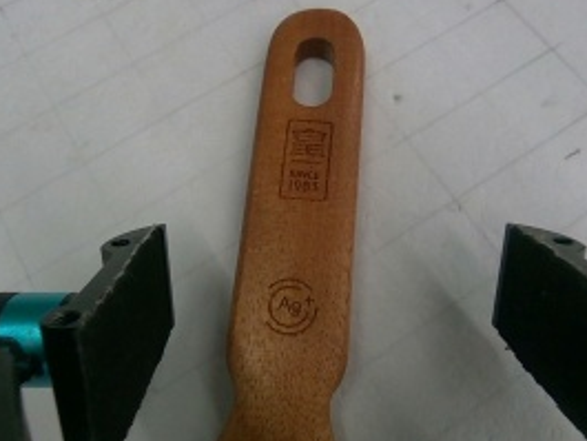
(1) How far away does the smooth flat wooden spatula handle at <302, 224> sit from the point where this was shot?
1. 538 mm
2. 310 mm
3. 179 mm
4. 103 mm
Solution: 4
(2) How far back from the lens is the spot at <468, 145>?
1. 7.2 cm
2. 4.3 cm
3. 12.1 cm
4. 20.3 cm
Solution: 3
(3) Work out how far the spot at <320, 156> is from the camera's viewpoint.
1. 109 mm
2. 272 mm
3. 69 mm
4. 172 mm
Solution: 1
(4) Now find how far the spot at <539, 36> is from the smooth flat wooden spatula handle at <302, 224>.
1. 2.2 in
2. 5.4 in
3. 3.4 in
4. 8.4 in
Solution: 3
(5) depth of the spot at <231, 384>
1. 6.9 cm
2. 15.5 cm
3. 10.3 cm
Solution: 3
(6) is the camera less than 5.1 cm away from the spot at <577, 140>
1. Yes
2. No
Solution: 2
